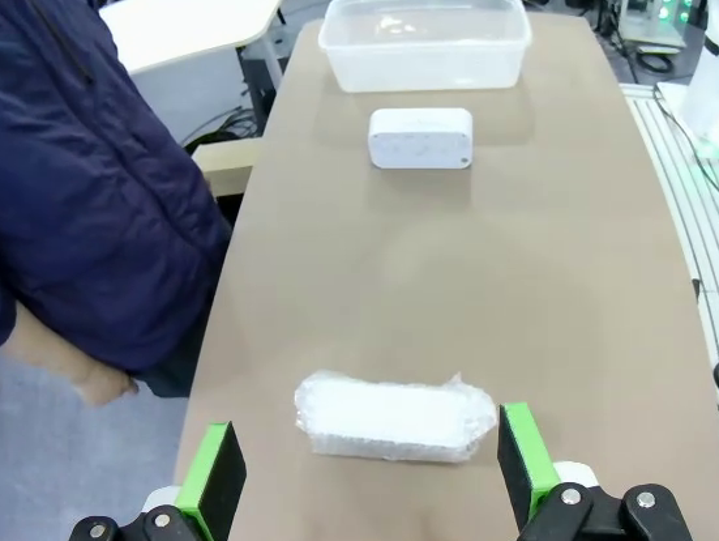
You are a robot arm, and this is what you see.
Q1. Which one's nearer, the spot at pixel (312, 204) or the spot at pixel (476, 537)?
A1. The spot at pixel (476, 537)

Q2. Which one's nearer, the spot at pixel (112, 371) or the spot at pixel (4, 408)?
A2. The spot at pixel (112, 371)

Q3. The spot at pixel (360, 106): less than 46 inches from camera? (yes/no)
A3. Yes

